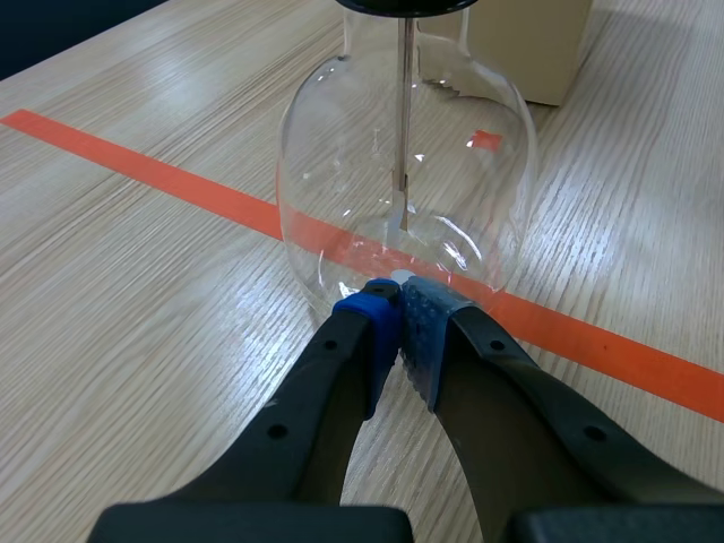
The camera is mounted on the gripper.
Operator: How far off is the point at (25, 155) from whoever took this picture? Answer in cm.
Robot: 28.9 centimeters.
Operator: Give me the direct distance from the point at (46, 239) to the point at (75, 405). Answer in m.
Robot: 0.110 meters
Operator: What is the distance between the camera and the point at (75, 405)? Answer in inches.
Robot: Maybe 6.8 inches.
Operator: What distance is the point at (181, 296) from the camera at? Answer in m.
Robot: Somewhere near 0.203 meters.
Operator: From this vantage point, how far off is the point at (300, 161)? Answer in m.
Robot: About 0.138 meters from the camera.
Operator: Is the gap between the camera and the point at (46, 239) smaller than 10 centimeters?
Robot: nope
